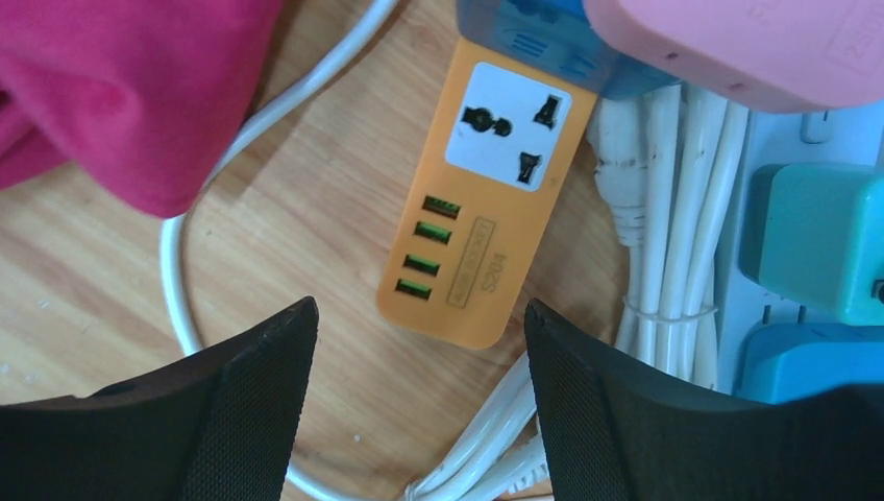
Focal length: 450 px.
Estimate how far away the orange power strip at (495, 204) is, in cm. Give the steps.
Actual span ≈ 4.7 cm
Edge pixels: (415, 177), (546, 222)
Apparent span = sqrt((546 - 415)^2 + (222 - 177)^2) = 139 px
Distance = focal length * actual span / apparent span = 450 * 4.7 / 139 = 15.2 cm
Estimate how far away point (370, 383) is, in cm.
20.5
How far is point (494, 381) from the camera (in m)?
0.203
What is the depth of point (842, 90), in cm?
7.0
